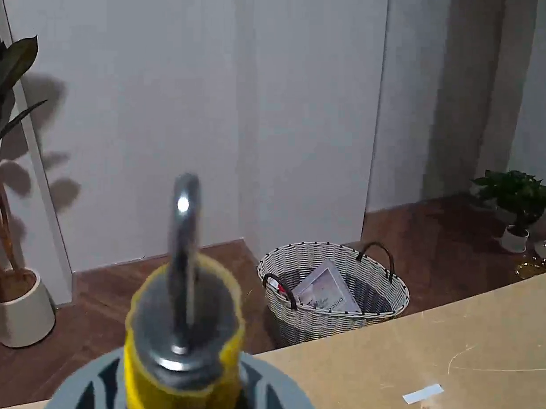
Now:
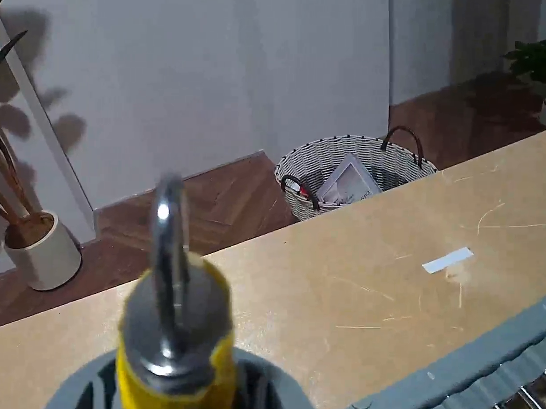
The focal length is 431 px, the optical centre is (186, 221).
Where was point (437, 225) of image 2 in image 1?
[415, 361]
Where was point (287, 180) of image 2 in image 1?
[268, 278]
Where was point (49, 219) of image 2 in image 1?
[31, 277]
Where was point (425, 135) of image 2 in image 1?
[396, 248]
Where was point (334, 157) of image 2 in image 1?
[312, 260]
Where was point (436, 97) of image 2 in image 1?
[408, 210]
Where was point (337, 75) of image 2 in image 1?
[321, 181]
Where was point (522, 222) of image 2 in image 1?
[484, 365]
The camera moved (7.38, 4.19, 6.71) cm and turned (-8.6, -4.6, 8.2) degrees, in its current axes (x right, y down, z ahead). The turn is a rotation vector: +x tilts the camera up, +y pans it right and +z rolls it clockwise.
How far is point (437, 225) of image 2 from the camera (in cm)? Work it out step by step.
Match in image 1: (415, 361)
Lens distortion: too large to triangulate
Depth ≈ 37.2 cm
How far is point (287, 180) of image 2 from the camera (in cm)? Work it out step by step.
Match in image 1: (268, 278)
Lens distortion: small
Corrected for the turn = (268, 278) rotated by (8.6, 4.6, -8.2) degrees = (307, 199)
Shift in x = 307 - 287 = 20 px
Pixels from centre = 307 - 186 = 121 px
Depth = (focal length · move right - pixels from centre · move ahead) / shift = (431 · 7.38 - 121 · 6.71) / 20 = (3180.78 - 811.91) / 20 = 2368.87 / 20 = 118.4 cm
